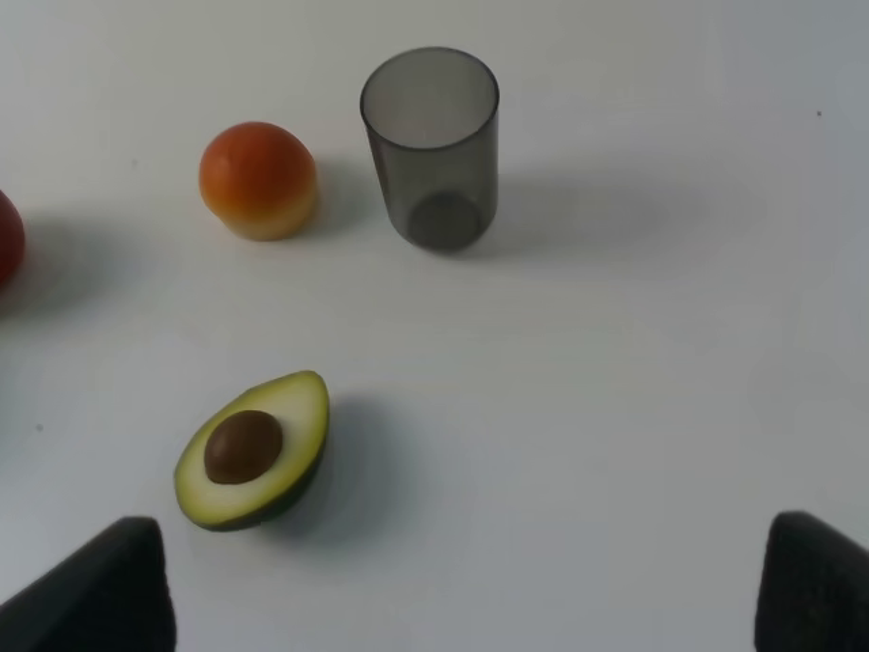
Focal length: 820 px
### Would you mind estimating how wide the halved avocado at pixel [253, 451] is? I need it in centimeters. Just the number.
8.3

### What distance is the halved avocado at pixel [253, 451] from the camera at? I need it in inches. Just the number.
14.7

